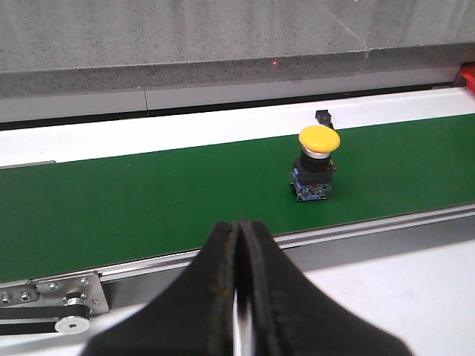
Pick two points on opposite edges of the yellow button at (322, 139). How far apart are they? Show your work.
Real size ≈ 3.8 cm
Edges: (299, 139), (339, 139)
Size in pixels = 339 − 299 = 40 px
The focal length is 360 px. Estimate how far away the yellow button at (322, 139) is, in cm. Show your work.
Distance = focal length × real size ÷ size in pixels = 360 × 3.8 ÷ 40 = 34.2 cm
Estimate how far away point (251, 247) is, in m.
0.10
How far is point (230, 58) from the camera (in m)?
0.56
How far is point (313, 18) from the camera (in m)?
0.71
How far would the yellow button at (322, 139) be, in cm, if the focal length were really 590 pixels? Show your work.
Distance = focal length × real size ÷ size in pixels = 590 × 3.8 ÷ 40 = 56.0 cm
